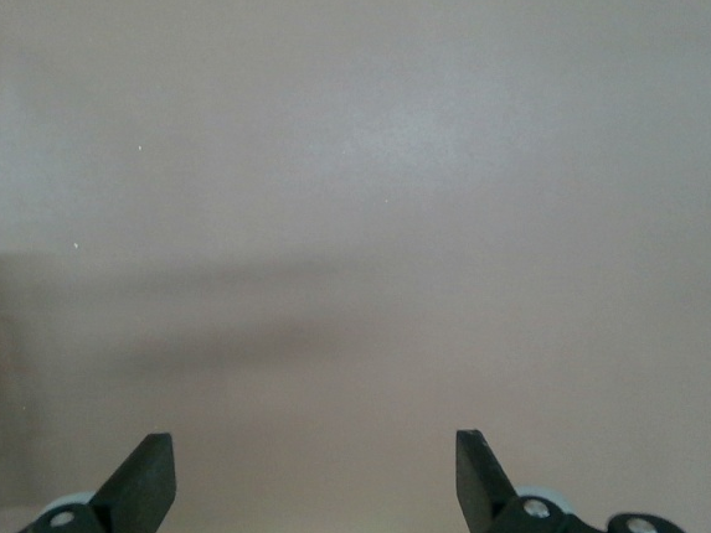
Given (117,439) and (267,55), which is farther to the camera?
(117,439)

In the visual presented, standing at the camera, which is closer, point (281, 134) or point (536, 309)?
point (281, 134)

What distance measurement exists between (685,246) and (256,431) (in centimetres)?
62.0

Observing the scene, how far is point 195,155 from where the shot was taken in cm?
59.3

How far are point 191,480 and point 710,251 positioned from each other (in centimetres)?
76.1

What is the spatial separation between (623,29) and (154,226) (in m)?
0.629

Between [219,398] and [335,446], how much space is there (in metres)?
0.172

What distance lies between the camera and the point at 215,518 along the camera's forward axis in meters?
0.669

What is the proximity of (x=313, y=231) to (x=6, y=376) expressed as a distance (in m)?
0.456

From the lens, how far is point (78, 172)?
0.592 metres

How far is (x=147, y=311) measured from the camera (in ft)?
2.040

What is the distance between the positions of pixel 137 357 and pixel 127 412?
80 millimetres

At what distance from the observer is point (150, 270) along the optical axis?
2.015 feet

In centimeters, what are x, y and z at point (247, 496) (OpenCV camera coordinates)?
(-15.1, 32.2, 66.6)

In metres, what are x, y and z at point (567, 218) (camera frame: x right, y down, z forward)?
(0.272, -0.061, 0.619)

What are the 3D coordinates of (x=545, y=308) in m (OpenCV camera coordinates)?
(0.250, 0.055, 0.636)

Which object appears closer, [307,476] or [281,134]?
[281,134]

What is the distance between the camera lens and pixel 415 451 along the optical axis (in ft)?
2.174

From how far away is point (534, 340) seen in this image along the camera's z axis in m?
0.643

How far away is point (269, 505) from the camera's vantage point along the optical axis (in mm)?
669

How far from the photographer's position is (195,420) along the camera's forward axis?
0.647 meters
